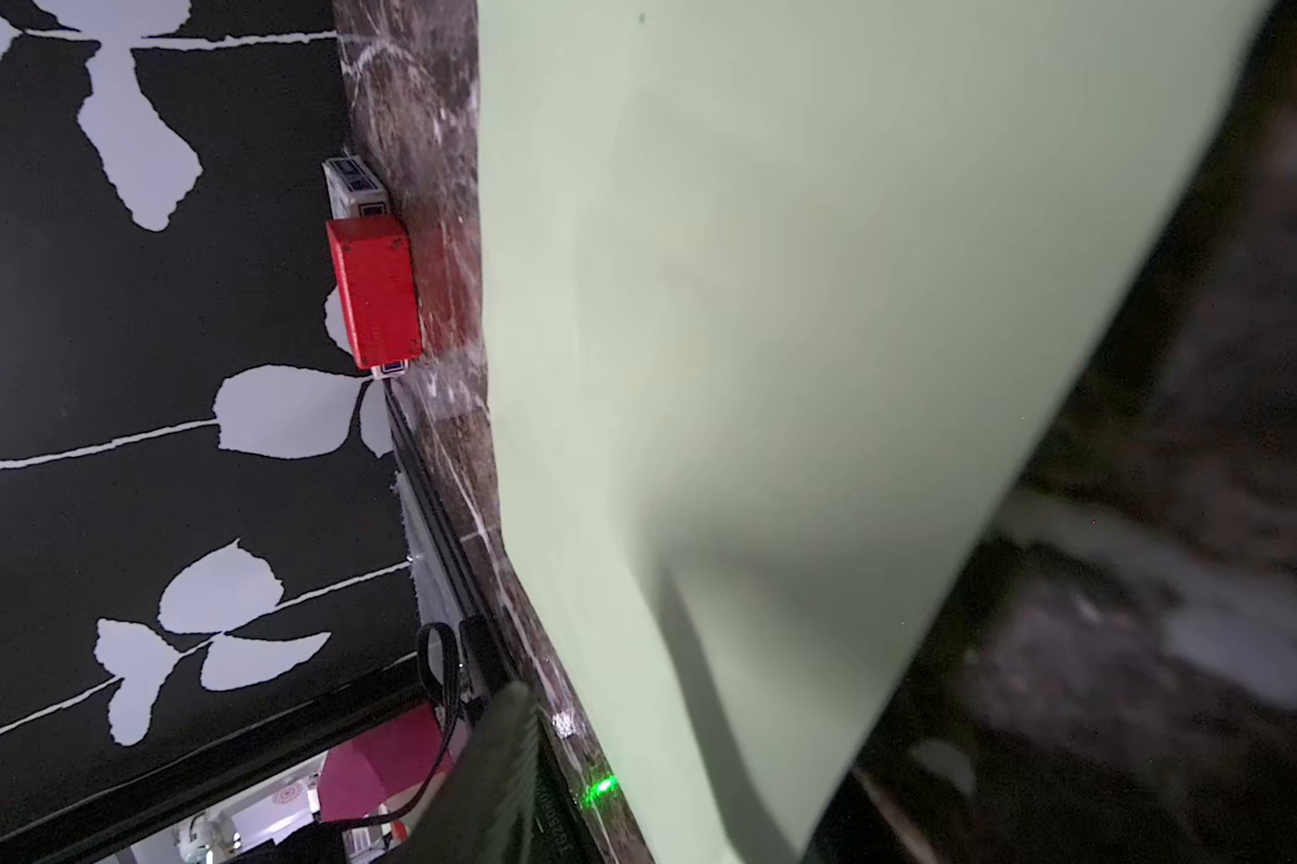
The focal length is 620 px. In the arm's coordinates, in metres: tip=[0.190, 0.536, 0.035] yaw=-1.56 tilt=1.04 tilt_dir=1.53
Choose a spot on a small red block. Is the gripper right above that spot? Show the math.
Small red block: at (371, 247)
Going straight down, the gripper lands at: (733, 654)
Offset right in the image ≈ -0.223 m
Offset up in the image ≈ 0.012 m
Image right, in the arm's axes = (cos(yaw), sin(yaw)) = (cos(-1.56), sin(-1.56)) = (0.011, -1.000)
Image up, in the arm's axes = (-sin(yaw), cos(yaw)) = (1.000, 0.011)
Move = offset right × image right + offset up × image up = -0.223 × (0.011, -1.000) + 0.012 × (1.000, 0.011) = (0.010, 0.223) m
New position = tip + move = (0.190, 0.536) + (0.010, 0.223) = (0.200, 0.759) m
Distance to move = √(0.010² + 0.223²) = 0.223 m
Lined up (within 0.02 m)? 0.223 ≥ 0.02, so no
